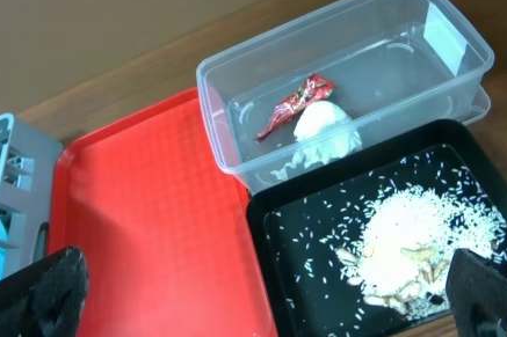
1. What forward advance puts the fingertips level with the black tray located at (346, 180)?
32.3cm.
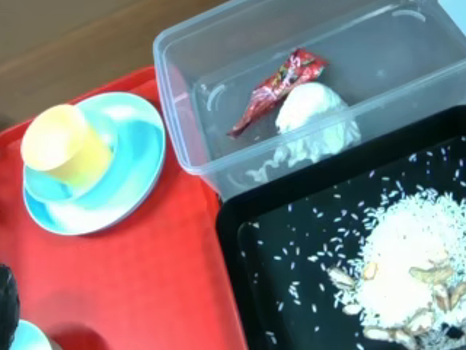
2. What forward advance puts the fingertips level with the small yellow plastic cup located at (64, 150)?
33.8cm.
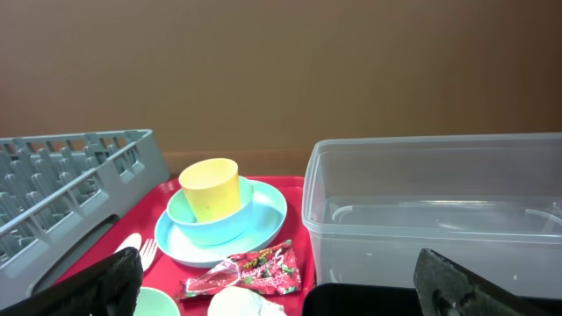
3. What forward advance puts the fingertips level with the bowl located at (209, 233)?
20.4cm.
